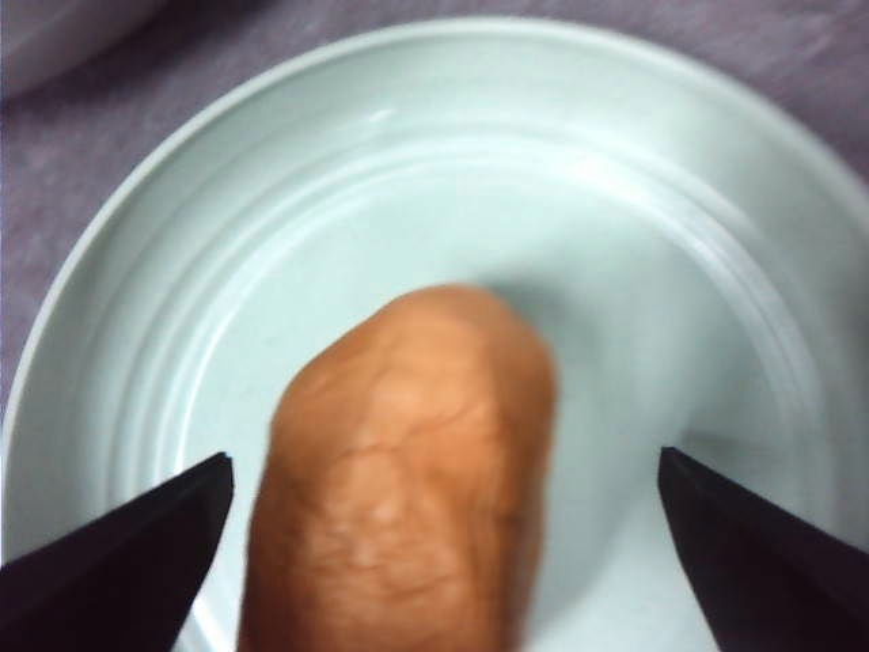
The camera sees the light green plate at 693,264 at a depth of 138 mm.
